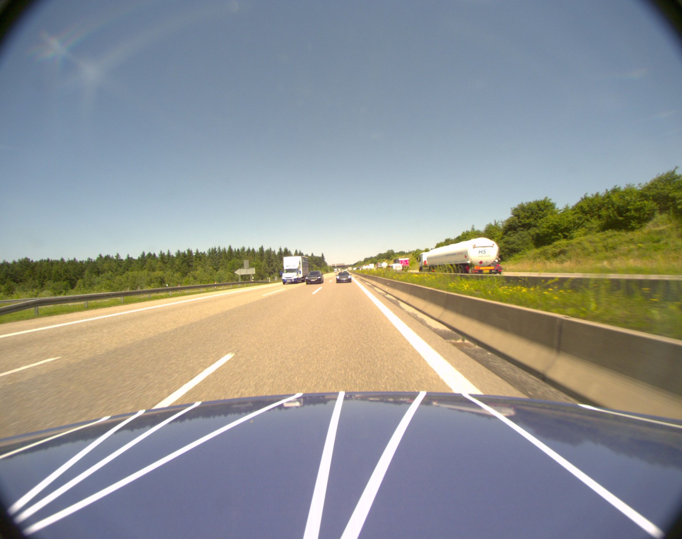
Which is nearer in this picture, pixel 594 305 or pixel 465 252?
pixel 594 305

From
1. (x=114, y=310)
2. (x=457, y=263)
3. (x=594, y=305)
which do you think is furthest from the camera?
(x=457, y=263)

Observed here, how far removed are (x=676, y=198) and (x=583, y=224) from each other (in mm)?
8179

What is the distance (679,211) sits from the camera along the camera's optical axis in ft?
72.2

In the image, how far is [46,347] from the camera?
19.5ft

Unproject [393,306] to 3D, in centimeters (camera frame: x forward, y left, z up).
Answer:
(1051, -224, -149)

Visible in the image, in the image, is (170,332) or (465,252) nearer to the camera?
(170,332)

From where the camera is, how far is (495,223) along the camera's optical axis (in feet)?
173

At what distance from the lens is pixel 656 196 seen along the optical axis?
79.6 feet

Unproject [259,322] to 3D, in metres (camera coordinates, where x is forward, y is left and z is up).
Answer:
(8.01, 2.77, -1.66)

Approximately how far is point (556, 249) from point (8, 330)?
4563cm

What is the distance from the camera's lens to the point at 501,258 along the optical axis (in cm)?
1903

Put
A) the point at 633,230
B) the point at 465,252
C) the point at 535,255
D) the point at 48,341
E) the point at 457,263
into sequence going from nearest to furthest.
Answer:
the point at 48,341, the point at 465,252, the point at 457,263, the point at 633,230, the point at 535,255

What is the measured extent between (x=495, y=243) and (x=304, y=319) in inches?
695

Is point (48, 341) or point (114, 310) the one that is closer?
point (48, 341)

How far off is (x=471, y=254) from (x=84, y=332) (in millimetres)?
22083

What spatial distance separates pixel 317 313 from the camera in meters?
9.33

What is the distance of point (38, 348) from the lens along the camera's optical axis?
231 inches

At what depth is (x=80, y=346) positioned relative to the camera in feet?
19.4

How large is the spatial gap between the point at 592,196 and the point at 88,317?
49563 millimetres

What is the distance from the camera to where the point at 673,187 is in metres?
24.3

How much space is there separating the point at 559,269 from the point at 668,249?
23.0ft

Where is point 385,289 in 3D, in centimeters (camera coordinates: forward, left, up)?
(1600, -289, -114)
